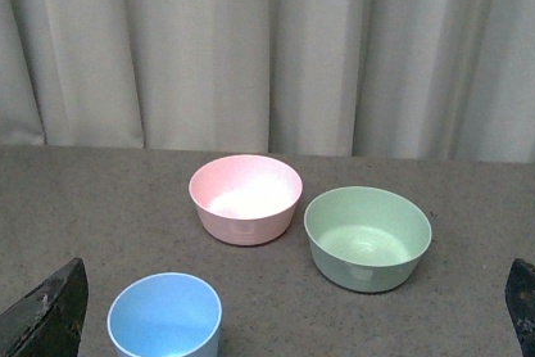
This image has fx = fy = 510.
Should the TCP slide left or right to align with the cup at pixel x=164, y=317? Answer: left
Tell me the distance from the viewpoint to the cup at pixel x=164, y=317. I need it in centimeters. Roughly is fine. Answer: approximately 40 centimetres
Am I supposed to move up or down in my camera frame to point at the cup at pixel x=164, y=317? Answer: down
